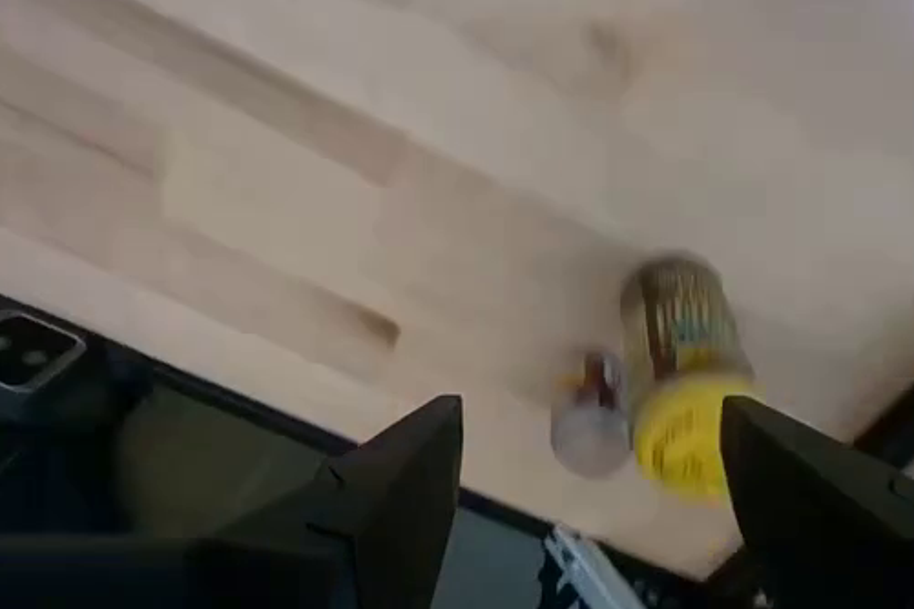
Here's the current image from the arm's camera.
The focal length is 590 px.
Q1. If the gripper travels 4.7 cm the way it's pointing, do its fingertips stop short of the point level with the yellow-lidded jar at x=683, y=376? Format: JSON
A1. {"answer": true}

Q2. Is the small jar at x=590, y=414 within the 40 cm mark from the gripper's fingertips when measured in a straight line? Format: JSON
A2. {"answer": true}

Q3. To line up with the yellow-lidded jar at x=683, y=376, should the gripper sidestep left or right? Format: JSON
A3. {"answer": "right"}

